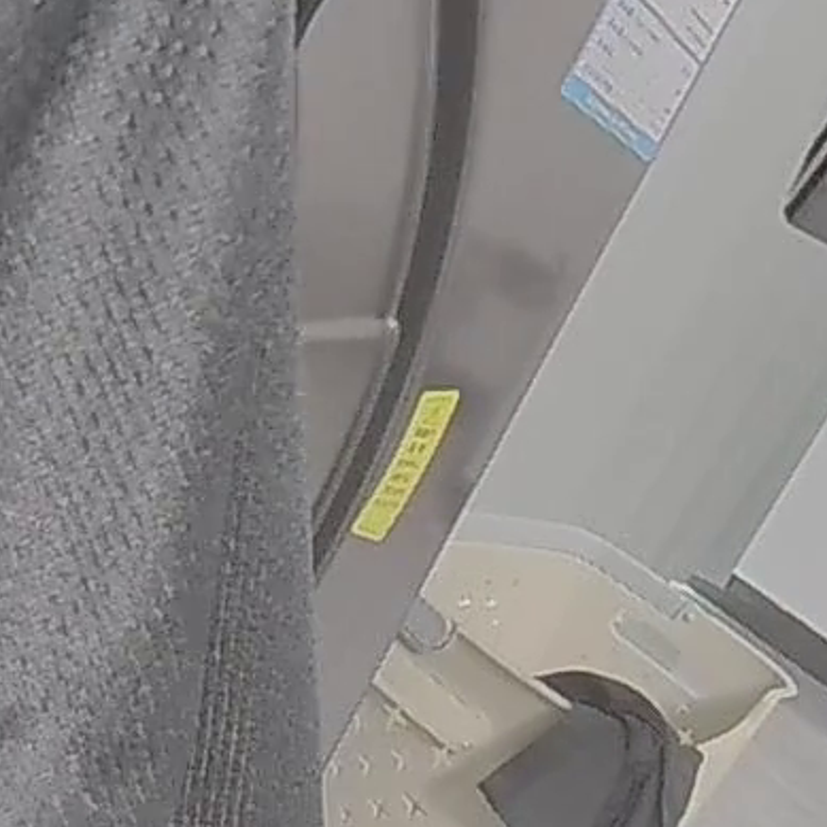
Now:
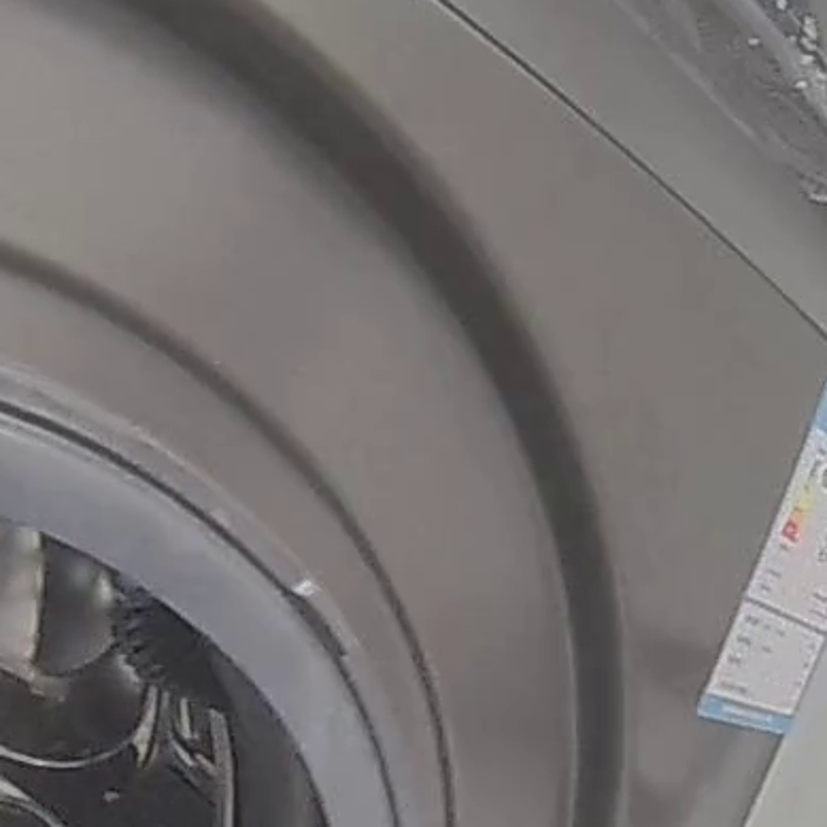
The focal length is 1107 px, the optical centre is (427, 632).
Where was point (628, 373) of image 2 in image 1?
out of view
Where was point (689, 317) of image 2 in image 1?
out of view
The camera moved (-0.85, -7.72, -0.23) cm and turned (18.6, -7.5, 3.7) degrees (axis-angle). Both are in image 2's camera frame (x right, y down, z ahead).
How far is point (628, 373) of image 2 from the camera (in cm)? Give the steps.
In image 1: out of view, so can't triangulate
Depth ~ 24.6 cm
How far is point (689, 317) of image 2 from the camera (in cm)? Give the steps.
In image 1: out of view, so can't triangulate
Depth ~ 25.3 cm
